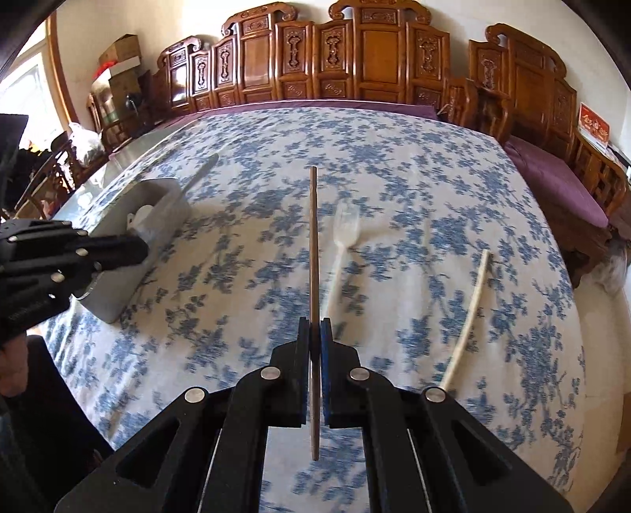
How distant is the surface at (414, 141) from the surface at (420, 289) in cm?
35.1 cm.

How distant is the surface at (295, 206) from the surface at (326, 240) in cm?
7.2 cm.

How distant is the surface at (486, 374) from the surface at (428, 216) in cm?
18.9 cm.

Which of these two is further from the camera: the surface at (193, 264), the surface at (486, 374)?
The surface at (193, 264).

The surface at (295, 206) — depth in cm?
29.4 cm.

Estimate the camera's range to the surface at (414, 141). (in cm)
40.7 cm.

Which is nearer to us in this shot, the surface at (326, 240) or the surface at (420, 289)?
The surface at (420, 289).

